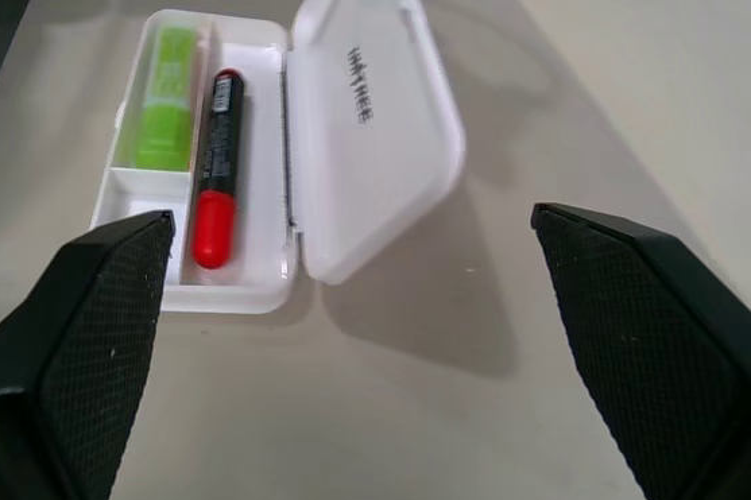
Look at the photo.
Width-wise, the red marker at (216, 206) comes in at 1.6 centimeters.
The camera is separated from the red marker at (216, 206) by 23.7 centimeters.
